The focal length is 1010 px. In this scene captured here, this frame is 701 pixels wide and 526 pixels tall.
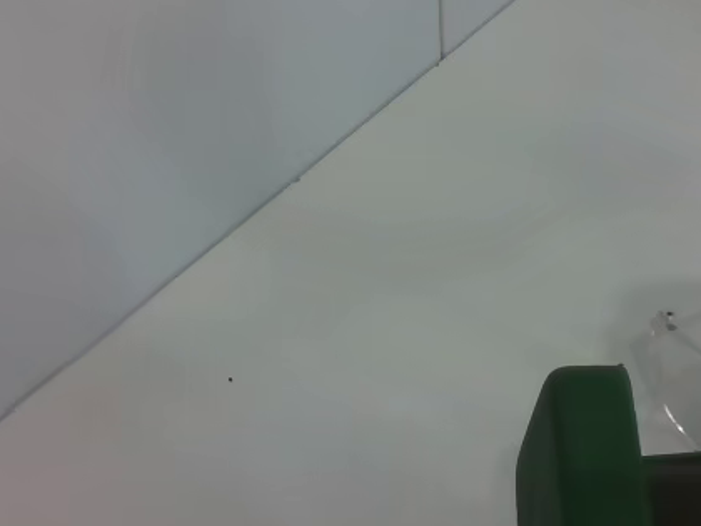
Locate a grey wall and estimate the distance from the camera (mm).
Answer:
(105, 77), 427 mm

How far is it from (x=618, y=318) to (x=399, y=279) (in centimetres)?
10.6

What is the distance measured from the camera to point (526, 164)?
1.825ft

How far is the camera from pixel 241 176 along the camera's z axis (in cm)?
52.5

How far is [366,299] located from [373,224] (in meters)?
0.056

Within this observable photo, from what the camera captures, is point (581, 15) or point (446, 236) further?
point (581, 15)

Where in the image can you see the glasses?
(690,361)

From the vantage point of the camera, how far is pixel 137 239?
481mm

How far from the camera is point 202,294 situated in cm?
50.5

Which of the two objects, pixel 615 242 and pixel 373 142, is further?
pixel 373 142

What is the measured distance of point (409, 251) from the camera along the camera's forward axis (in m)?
0.514

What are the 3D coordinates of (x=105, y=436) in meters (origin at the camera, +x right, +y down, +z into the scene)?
(-0.106, 0.076, 0.446)

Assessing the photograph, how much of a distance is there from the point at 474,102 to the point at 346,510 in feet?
0.943

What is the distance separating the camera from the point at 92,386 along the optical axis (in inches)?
18.42

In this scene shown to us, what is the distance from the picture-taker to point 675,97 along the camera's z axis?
587 millimetres

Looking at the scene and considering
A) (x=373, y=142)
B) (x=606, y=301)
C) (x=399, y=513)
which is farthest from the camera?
(x=373, y=142)

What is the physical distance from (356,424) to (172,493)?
81mm

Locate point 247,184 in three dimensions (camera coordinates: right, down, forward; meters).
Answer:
(-0.053, -0.041, 0.531)

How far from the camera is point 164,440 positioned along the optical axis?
442 mm
